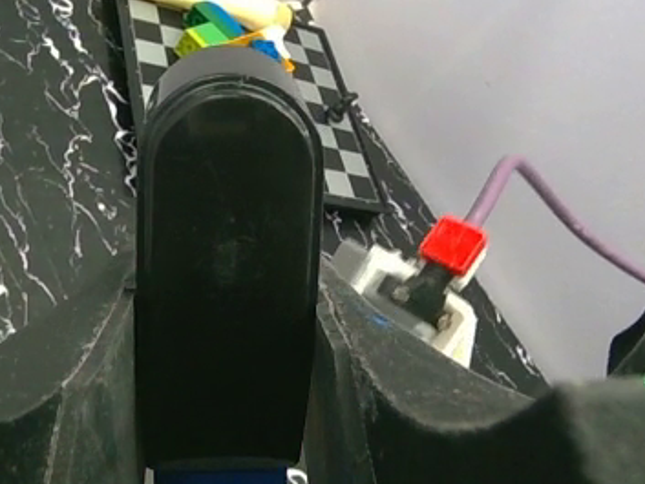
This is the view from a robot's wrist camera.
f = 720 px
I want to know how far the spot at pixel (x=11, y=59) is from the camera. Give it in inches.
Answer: 26.4 in.
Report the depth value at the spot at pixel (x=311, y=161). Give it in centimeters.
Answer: The spot at pixel (x=311, y=161) sits about 10.8 cm away.
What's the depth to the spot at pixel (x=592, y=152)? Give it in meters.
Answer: 0.828 m, roughly.
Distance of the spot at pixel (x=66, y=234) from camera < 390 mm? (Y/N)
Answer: N
